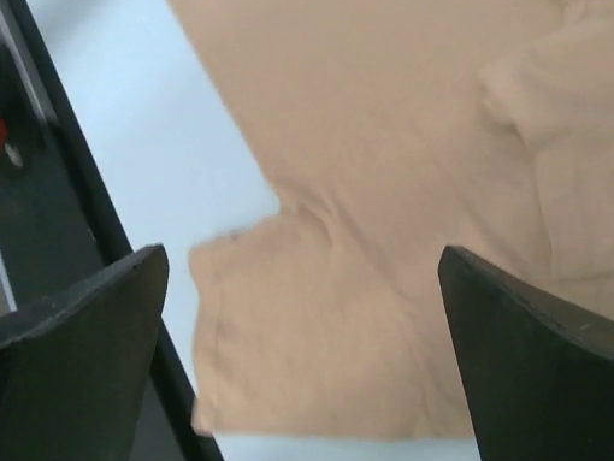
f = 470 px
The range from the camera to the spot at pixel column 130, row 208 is 46.3 centimeters.
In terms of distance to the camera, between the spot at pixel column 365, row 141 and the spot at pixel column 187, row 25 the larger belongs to the spot at pixel column 187, row 25.
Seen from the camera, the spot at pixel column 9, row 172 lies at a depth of 54.2 centimeters.
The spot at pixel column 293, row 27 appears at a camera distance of 43.3 centimeters.
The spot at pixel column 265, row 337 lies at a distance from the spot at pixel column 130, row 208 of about 19.9 centimeters.
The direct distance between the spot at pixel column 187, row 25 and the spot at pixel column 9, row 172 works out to 26.9 centimeters.
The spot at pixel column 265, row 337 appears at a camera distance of 36.8 centimeters.
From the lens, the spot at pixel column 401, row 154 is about 35.7 centimeters away.
